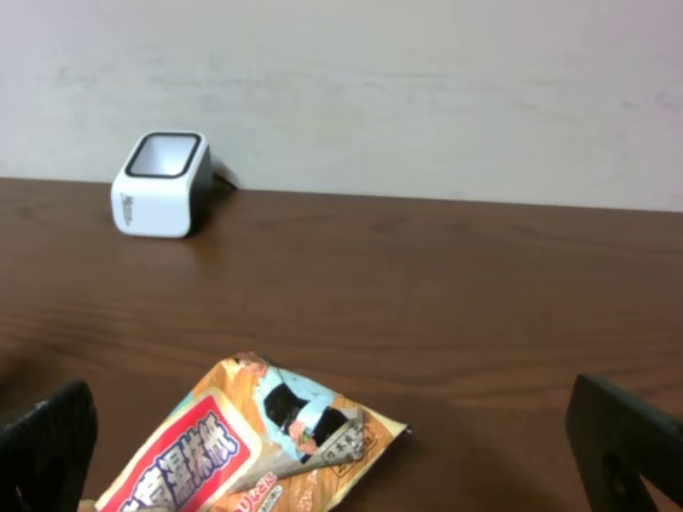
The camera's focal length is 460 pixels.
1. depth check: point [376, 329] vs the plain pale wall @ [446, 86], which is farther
The plain pale wall @ [446, 86].
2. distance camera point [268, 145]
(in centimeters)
58.0 cm.
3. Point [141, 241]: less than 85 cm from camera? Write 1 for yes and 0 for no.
1
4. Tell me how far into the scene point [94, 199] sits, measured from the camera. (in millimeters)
578 mm.
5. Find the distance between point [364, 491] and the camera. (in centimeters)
25.2 cm.
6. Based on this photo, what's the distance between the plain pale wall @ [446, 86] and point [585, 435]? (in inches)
19.4 in.
